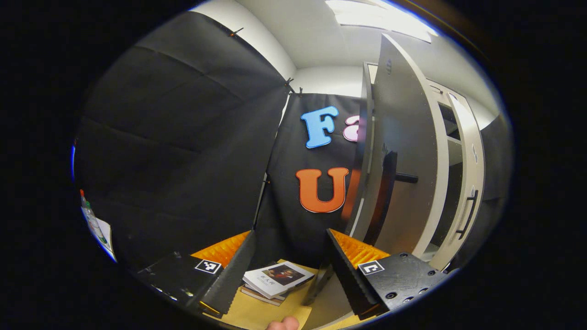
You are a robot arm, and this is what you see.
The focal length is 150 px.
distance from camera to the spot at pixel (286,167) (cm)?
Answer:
Approx. 91.3 cm
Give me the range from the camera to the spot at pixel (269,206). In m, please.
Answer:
Approx. 0.873 m
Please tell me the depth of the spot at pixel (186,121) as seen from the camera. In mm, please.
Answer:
Approx. 428 mm
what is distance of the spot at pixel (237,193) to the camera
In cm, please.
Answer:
Approx. 73.6 cm
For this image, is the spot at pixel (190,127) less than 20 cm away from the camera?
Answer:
No
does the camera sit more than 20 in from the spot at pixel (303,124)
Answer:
Yes
